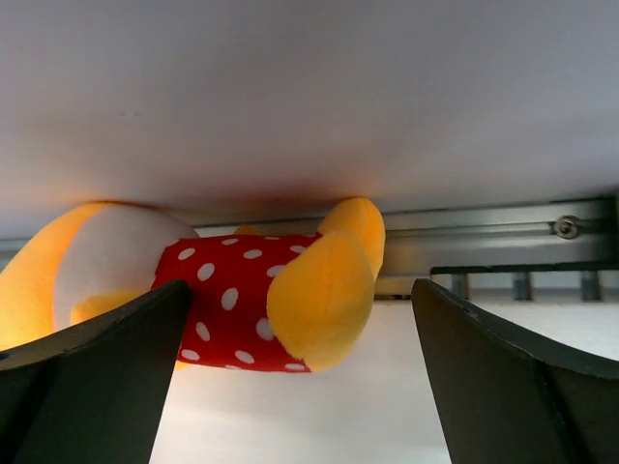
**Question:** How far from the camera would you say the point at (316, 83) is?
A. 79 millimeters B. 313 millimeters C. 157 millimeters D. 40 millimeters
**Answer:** A

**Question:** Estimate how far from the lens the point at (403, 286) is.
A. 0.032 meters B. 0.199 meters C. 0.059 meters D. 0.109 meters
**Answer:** B

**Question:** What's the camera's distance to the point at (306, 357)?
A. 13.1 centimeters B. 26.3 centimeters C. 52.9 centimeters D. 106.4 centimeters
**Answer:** A

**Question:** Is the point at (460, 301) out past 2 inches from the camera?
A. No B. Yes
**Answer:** B

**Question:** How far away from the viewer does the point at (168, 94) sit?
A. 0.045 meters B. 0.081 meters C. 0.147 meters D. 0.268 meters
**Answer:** B

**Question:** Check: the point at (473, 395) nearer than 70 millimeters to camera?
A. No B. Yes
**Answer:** A

